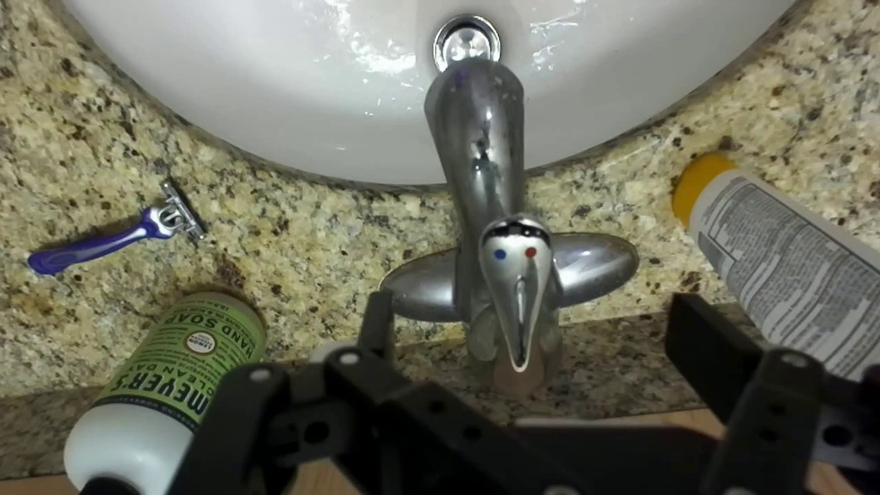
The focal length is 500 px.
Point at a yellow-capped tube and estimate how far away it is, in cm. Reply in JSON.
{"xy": [790, 268], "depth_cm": 19.7}
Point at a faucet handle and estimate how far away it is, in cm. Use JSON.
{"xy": [518, 288], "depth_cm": 17.7}
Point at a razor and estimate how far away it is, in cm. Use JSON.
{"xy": [102, 245], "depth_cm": 29.4}
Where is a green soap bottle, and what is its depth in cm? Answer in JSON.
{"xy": [186, 364], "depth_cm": 27.5}
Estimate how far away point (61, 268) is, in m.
0.32
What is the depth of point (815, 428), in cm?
8.7
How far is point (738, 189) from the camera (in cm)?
23.4
